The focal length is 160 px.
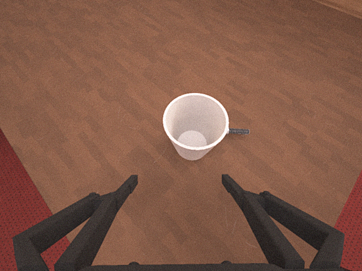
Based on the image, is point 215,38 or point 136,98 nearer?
point 136,98

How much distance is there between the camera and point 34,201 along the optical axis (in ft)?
3.631

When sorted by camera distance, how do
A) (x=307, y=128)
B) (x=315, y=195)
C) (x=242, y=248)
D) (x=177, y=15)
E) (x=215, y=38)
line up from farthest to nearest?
1. (x=177, y=15)
2. (x=215, y=38)
3. (x=307, y=128)
4. (x=315, y=195)
5. (x=242, y=248)

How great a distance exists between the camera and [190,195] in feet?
0.759

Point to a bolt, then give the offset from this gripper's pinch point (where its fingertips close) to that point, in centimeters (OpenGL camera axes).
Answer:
(237, 131), offset (9.7, 5.4, -9.3)

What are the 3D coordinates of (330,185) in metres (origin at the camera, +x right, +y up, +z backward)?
(0.226, -0.076, -0.235)

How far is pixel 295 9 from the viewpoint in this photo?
431 millimetres

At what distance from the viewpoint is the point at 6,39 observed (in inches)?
15.20

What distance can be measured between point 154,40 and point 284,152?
1.220 ft

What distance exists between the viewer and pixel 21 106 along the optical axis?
11.88 inches

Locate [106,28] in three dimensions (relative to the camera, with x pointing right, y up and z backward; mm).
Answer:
(-192, 277, -402)

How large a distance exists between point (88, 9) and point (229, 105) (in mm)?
485

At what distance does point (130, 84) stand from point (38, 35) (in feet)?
1.002

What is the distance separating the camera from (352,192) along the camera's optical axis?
3.657 feet

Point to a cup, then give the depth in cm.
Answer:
[195, 124], 25.6 cm

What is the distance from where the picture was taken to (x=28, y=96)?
311 millimetres

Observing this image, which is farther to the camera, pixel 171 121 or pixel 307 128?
pixel 307 128

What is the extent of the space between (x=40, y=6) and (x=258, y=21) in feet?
2.013

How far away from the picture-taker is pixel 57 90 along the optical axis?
1.040ft
